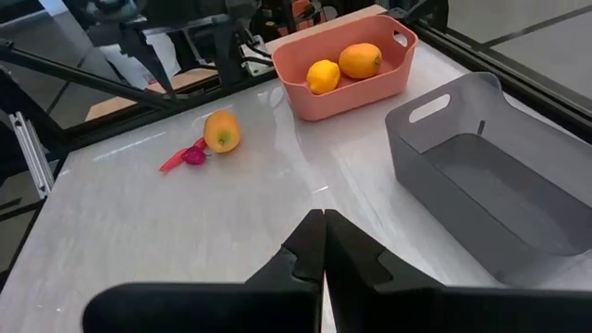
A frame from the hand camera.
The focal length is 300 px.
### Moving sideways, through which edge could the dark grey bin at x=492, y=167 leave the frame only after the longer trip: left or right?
left

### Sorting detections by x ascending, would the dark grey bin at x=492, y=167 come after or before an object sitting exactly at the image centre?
after

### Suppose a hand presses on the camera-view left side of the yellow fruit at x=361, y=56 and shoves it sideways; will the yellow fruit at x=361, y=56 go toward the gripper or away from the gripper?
away from the gripper

